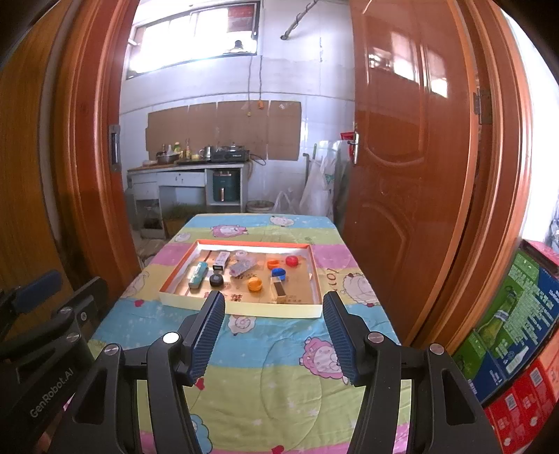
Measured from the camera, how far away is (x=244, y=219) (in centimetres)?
79.5

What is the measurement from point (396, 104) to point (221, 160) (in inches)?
57.16

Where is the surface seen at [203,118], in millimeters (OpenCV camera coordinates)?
(-792, -1324, 2003)

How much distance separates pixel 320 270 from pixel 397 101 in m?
0.709

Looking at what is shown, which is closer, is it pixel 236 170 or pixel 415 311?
pixel 415 311

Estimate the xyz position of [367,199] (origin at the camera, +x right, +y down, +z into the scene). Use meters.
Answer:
(0.452, -0.196, 0.984)

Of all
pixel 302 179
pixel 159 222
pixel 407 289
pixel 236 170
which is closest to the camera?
pixel 407 289

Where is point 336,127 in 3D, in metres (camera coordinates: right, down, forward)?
(0.662, -1.208, 2.050)

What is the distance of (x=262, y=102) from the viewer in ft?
6.399

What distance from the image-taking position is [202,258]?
0.526 meters

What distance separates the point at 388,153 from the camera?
748 mm

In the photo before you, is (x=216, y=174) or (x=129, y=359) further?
(x=216, y=174)

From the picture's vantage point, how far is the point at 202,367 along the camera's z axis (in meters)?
0.074

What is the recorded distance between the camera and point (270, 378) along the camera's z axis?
25.0 centimetres

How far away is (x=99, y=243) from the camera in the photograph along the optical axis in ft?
1.053

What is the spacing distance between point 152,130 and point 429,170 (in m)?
2.691

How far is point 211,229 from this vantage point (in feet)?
2.334

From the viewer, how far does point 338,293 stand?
0.423 m

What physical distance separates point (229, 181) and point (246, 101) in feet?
3.063

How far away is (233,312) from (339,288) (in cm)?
22.6

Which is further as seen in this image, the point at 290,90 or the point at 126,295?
the point at 290,90

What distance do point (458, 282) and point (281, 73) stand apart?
7.813 ft

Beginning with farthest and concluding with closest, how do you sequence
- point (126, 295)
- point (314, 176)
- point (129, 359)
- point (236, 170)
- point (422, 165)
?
point (236, 170) → point (314, 176) → point (422, 165) → point (126, 295) → point (129, 359)
